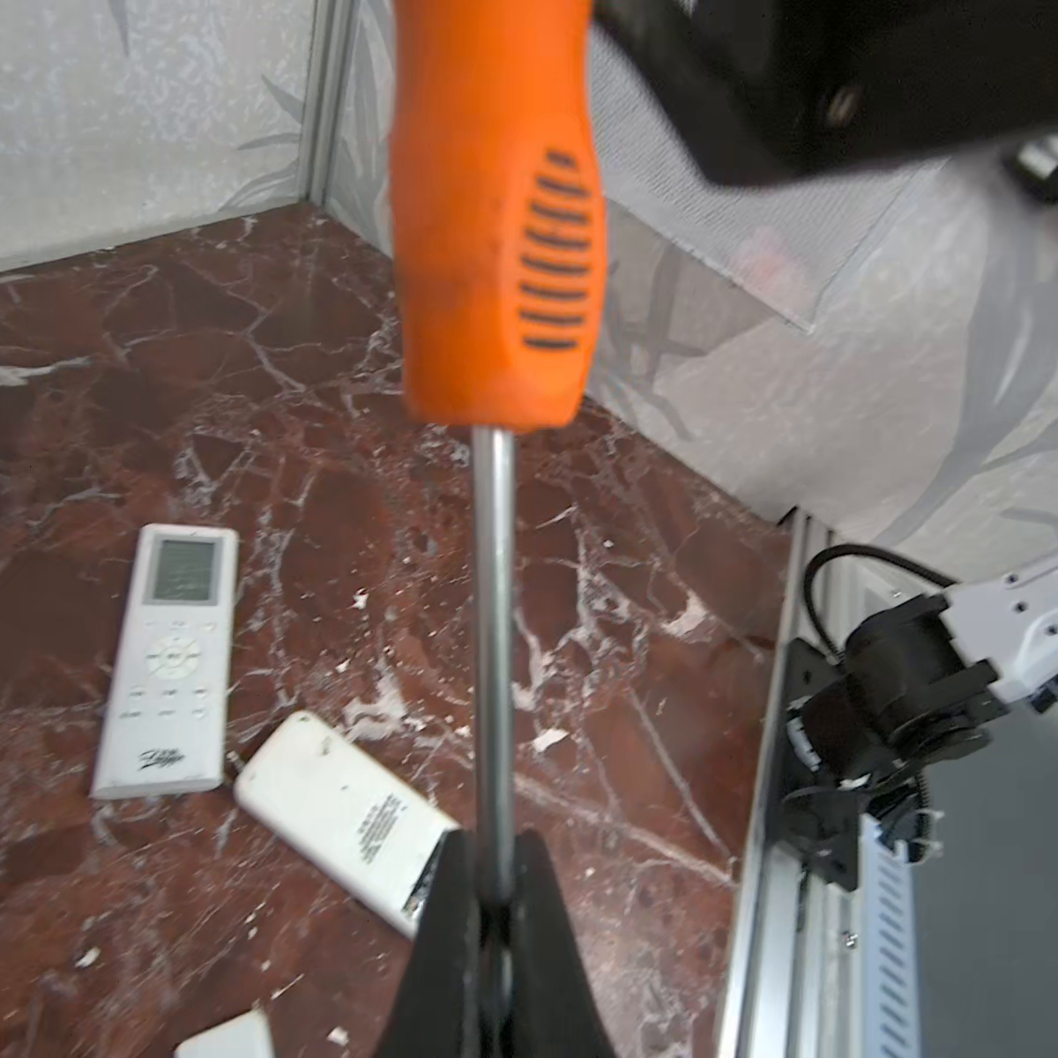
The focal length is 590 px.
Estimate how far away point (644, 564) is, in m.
0.556
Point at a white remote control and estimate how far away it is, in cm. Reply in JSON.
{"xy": [164, 725], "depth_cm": 30.8}
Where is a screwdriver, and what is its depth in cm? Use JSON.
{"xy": [499, 233], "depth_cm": 5.1}
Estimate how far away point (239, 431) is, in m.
0.473
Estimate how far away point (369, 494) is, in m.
0.482
